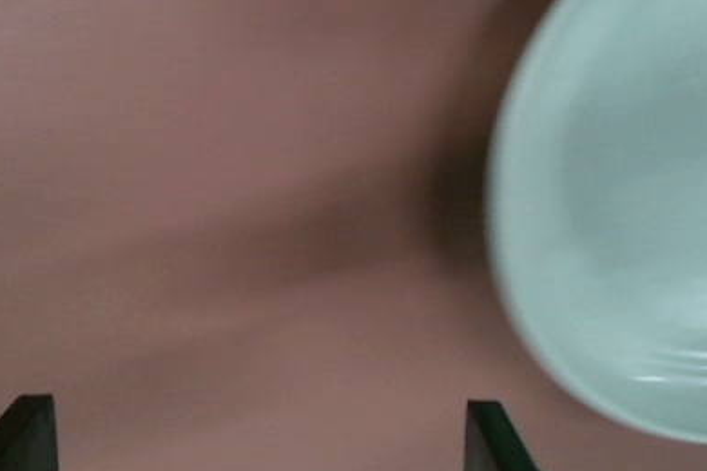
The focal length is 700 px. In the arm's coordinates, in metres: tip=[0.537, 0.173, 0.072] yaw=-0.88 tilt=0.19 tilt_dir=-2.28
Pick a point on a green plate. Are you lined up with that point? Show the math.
Green plate: pixel (635, 267)
Spot straight below the gripper: (270, 269)
Offset right in the image ≈ 0.124 m
Offset up in the image ≈ -0.002 m
Image right, in the arm's axes = (cos(yaw), sin(yaw)) = (cos(-0.88), sin(-0.88)) = (0.637, -0.771)
Image up, in the arm's axes = (-sin(yaw), cos(yaw)) = (0.771, 0.637)
Move = offset right × image right + offset up × image up = 0.124 × (0.637, -0.771) + (-0.002) × (0.771, 0.637) = (0.077, -0.097) m
Goal = tip + move = (0.537, 0.173) + (0.077, -0.097) = (0.614, 0.076) m
Distance to move = √(0.077² + (-0.097)²) = 0.124 m
Lined up (within 0.02 m)? 0.124 ≥ 0.02, so no
